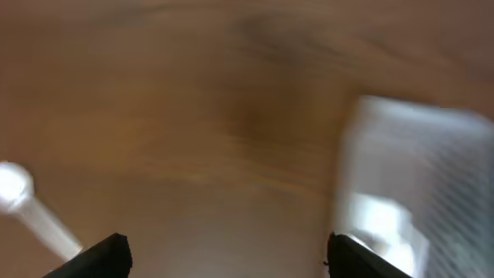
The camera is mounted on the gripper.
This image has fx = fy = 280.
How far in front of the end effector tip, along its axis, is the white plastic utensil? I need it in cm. about 24.5 centimetres
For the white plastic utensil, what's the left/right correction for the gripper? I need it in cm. 30.3 centimetres to the left
